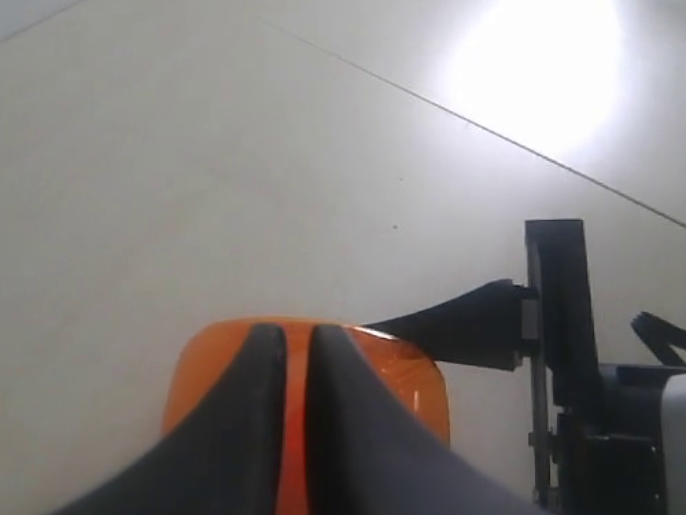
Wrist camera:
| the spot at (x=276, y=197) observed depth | 0.545 m. |
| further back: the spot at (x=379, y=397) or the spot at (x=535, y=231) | The spot at (x=535, y=231). |
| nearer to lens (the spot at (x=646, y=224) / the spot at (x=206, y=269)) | The spot at (x=206, y=269). |
